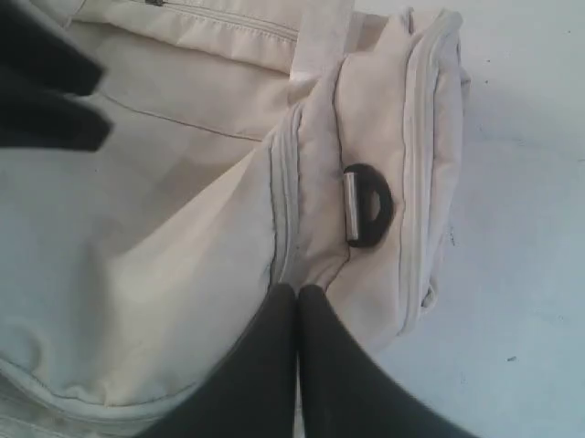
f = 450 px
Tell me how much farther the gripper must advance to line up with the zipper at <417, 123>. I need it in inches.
5.2 inches

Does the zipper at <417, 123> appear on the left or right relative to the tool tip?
right

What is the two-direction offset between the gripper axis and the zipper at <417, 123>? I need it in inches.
right 2.6 inches and up 1.1 inches

